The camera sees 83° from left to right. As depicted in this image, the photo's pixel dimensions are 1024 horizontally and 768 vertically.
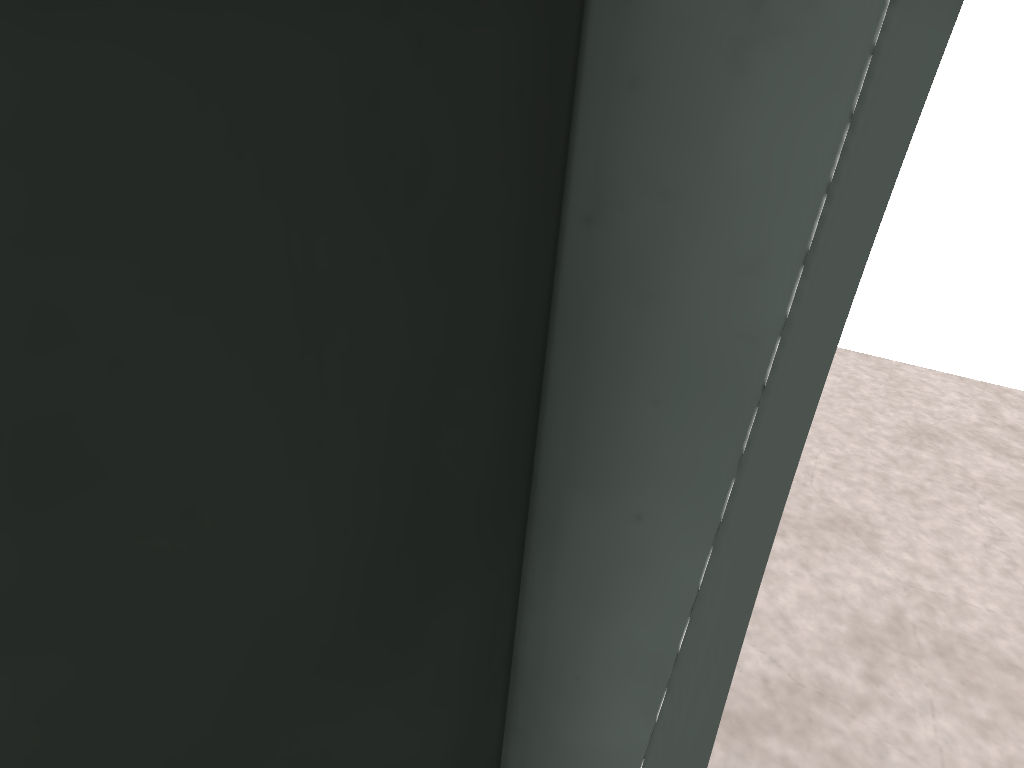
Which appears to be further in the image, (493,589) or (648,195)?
(493,589)

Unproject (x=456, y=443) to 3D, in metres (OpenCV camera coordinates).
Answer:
(-0.044, 0.047, 0.451)

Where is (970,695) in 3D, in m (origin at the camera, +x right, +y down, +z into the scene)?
(1.862, 1.265, 2.338)

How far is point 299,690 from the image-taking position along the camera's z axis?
356 mm

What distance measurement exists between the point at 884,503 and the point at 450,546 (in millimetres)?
3718

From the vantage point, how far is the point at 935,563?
2.99 meters

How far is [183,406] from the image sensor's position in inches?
8.93

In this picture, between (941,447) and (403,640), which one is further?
(941,447)

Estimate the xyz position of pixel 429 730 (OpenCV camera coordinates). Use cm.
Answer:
(-8.4, 35.1, 58.4)

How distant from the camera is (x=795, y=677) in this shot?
2353 mm

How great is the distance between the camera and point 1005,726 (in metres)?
2.23

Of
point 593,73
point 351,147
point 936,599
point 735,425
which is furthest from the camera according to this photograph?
point 936,599

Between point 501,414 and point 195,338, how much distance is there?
31.7 cm

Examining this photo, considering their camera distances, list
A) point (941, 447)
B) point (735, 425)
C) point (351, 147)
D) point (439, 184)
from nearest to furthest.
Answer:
point (351, 147) → point (439, 184) → point (735, 425) → point (941, 447)

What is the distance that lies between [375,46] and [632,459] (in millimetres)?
427

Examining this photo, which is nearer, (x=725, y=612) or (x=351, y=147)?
(x=725, y=612)

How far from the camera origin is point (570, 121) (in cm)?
46.8

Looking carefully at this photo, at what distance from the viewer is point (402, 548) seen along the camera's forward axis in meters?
0.42

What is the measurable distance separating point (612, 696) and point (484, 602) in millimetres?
248

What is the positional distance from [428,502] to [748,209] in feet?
1.08

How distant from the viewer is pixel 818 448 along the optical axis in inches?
152.49

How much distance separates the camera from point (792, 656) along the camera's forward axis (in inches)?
96.04

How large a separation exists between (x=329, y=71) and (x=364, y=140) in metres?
0.03
